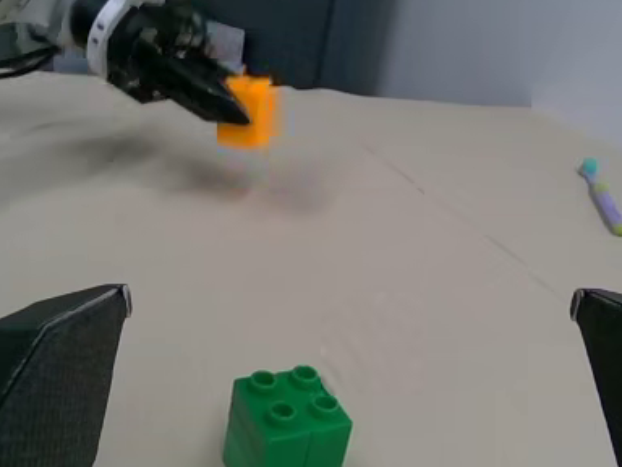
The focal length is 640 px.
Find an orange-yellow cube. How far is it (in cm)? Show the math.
Pixel: (253, 91)
Edge pixels: (244, 147), (251, 78)
Size in the image = √((251 − 244)² + (147 − 78)²) = 69 px
Actual size ≈ 4.4 cm
Distance = focal length × actual size / size in the image = 640 × 4.4 / 69 = 40.8 cm
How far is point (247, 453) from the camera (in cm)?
20.5
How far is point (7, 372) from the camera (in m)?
0.07
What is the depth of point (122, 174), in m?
0.44
